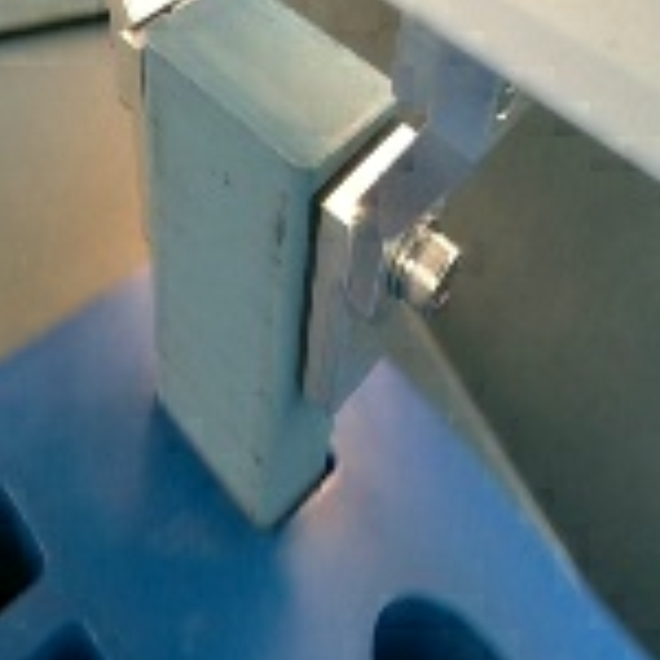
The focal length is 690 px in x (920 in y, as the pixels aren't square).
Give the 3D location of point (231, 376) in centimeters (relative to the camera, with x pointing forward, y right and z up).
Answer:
(13.8, -2.0, -0.7)

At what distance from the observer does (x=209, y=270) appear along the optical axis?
12.9 centimetres

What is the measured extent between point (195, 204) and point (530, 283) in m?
0.159

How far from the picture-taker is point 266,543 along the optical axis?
0.159 metres

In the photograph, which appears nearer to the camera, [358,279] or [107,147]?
[358,279]

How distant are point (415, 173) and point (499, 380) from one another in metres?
0.165

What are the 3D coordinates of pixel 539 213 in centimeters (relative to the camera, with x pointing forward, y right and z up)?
(25.1, 7.0, 2.9)

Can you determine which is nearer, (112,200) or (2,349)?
(2,349)

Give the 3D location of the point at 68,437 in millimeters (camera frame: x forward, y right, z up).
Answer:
(158, -63, -19)

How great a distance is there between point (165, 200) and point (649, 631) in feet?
0.615

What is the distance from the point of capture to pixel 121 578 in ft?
0.473

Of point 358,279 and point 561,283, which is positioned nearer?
point 358,279

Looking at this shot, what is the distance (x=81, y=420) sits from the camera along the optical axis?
0.531ft

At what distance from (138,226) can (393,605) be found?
16.3 centimetres

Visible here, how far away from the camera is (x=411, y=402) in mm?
194

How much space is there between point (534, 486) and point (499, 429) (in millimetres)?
20

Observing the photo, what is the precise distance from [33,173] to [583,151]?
0.203 meters

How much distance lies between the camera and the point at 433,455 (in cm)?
18.6

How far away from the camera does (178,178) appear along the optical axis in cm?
12.4

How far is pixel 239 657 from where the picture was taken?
5.64 inches

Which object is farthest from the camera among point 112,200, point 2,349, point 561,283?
point 112,200

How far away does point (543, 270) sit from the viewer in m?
0.250

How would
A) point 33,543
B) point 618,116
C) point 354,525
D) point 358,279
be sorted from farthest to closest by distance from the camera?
point 354,525
point 33,543
point 358,279
point 618,116
